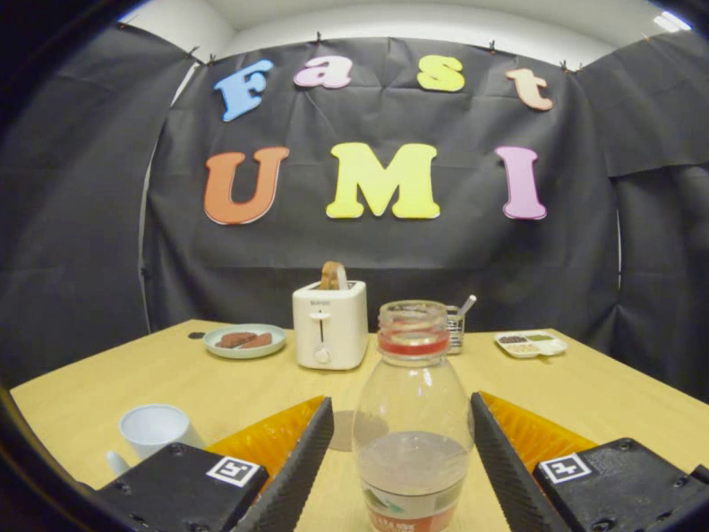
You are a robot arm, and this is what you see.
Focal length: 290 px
Let me know the depth of the white divided dish seen at (531, 343). In m, please. Leave out the unit.
0.573
Guess how far the bottle seen at (413, 426) is from the lens. In m, please. Leave out the unit.
0.105
what depth is the white toaster seen at (328, 325) at
In m, please. Leave out the unit.
0.498
If I'm looking through this camera, how far away is the tabletop seen at (614, 399) in m? Leave out the unit.
0.279
how far past point (211, 438) is point (334, 367), depth-wise
In m, please. Leave out the unit.
0.228
